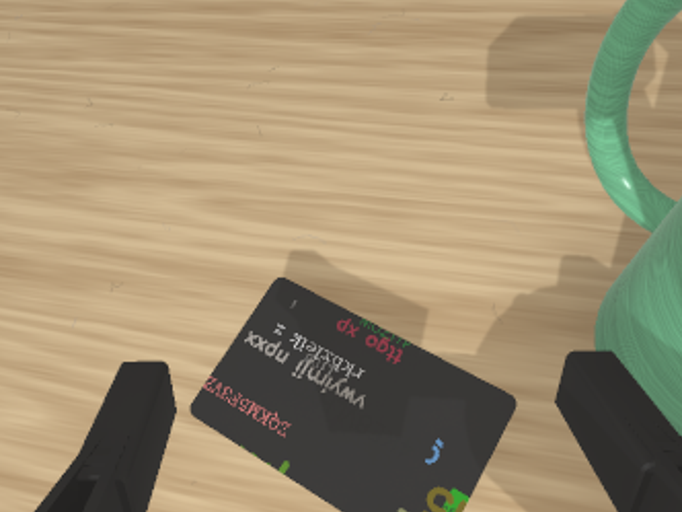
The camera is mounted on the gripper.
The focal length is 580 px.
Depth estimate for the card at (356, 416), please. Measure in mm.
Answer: That's 169 millimeters.
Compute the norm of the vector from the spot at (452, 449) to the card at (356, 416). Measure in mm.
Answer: Roughly 29 millimeters in a straight line.
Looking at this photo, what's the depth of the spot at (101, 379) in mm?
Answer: Somewhere near 184 millimeters.
